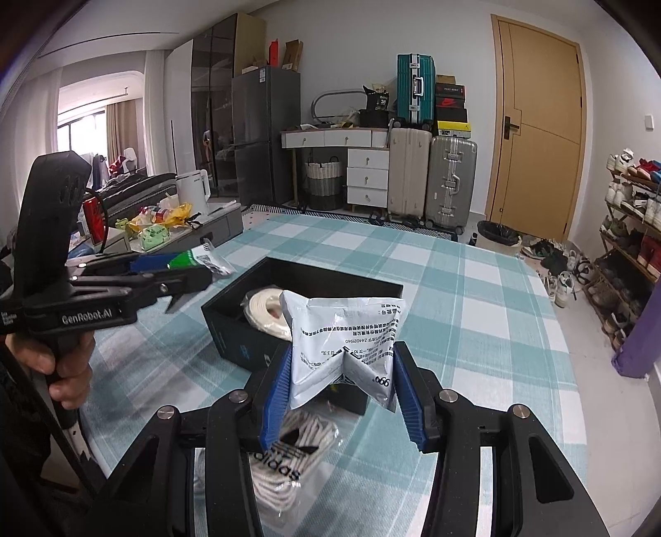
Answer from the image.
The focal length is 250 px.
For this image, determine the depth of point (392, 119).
1.60 metres
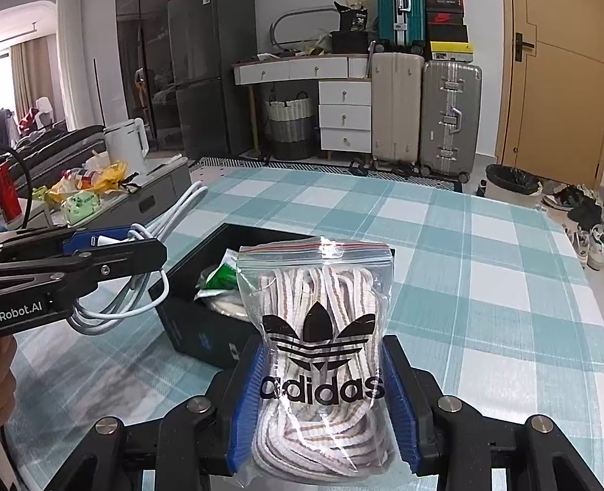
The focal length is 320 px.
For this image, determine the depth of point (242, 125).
2.33 metres
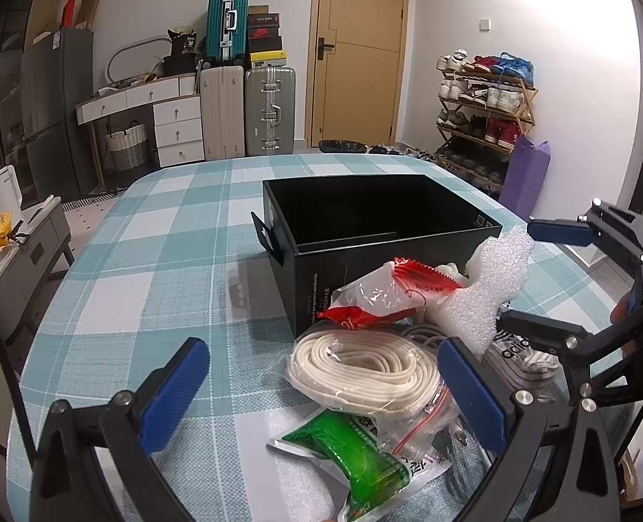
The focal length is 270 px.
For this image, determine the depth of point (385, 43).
1.87 metres
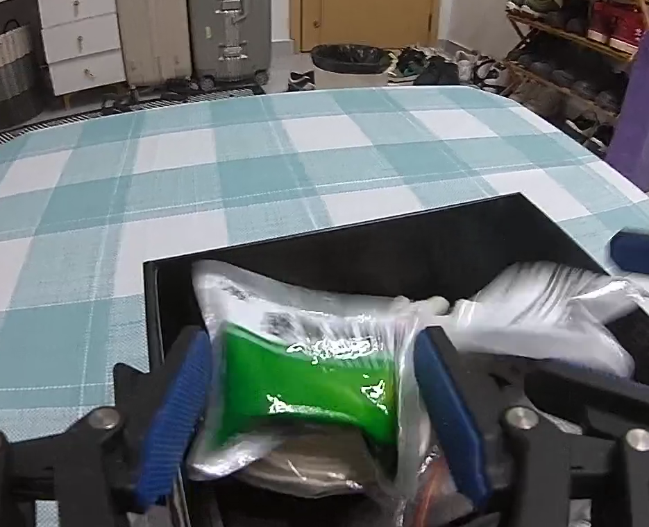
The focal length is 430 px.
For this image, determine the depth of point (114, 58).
1.49 metres
